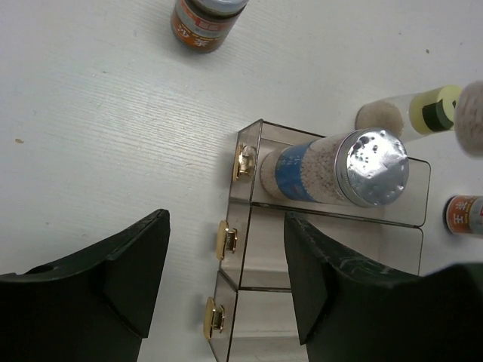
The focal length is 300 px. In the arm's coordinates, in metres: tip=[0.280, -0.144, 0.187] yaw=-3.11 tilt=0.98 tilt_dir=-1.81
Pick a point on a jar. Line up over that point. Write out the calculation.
Jar: pixel (359, 167)
Spot straight below the gripper: (171, 207)
Error right in the picture: about 0.104 m
Error up in the picture: about 0.031 m
Picture right, in the arm's axes = (cos(yaw), sin(yaw)) = (cos(-3.11), sin(-3.11)) = (-1.000, -0.032)
Picture up, in the arm's axes = (-sin(yaw), cos(yaw)) = (0.032, -1.000)
Move = error right * picture right + error up * picture up = 0.104 * (-1.000, -0.032) + 0.031 * (0.032, -1.000) = (-0.103, -0.034) m
New position = tip + move = (0.280, -0.144) + (-0.103, -0.034) = (0.177, -0.178) m
Length of the move = sqrt((-0.103)^2 + (-0.034)^2) = 0.108 m
Already lined up (within 0.02 m)? 0.108 >= 0.02, so no
